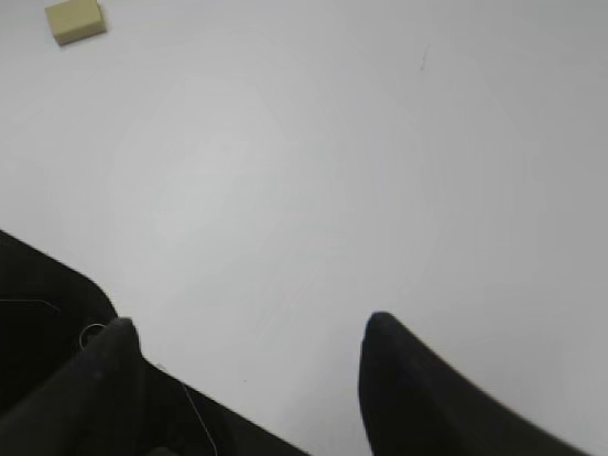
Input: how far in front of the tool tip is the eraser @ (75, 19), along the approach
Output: ~10.2 in
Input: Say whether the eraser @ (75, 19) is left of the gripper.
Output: yes
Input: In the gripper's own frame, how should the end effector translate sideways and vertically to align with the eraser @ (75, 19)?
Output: left: 4.0 in, up: 2.4 in
